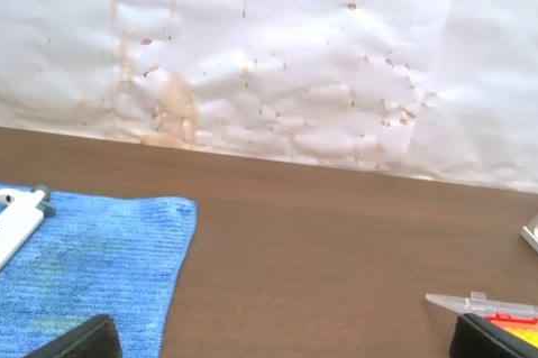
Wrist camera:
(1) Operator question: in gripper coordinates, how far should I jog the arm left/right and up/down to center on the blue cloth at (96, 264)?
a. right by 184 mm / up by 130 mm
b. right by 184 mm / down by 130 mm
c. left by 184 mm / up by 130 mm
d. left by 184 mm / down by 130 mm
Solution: d
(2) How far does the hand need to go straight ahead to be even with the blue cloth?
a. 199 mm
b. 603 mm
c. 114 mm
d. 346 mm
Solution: a
